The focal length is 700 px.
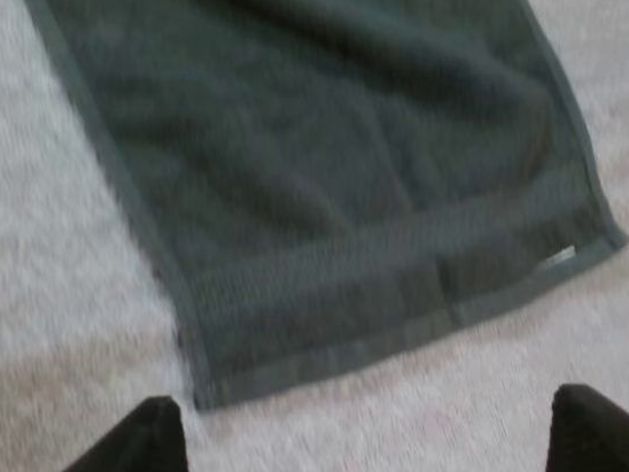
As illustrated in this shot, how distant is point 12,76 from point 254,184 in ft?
0.367

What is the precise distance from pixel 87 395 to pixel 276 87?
0.170 metres

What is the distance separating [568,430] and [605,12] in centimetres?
44.0

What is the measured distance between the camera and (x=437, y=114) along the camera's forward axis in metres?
0.389

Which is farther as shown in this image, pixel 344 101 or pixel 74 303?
pixel 344 101

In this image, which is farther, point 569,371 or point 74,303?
point 569,371

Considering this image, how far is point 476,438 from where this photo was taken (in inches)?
14.17

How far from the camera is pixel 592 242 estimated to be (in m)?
0.418

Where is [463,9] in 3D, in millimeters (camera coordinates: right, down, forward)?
(87, -132, 413)

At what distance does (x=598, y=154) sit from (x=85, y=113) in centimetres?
30.2

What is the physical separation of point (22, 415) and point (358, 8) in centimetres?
25.9

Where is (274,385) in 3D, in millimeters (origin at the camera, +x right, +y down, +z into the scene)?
(-18, 69, 321)

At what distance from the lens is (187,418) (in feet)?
0.994

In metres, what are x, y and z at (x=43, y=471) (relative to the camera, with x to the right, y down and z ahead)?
(-0.107, 0.093, 0.278)

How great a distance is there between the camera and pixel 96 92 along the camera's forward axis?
317 mm

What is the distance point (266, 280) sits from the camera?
1.083ft

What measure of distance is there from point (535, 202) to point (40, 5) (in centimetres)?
27.6

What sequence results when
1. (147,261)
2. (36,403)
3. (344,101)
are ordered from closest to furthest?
(36,403) → (147,261) → (344,101)

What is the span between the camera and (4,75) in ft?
0.994

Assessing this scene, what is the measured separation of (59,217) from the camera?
29.9 cm

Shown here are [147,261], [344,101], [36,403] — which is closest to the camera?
[36,403]

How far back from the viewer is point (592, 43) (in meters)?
0.453
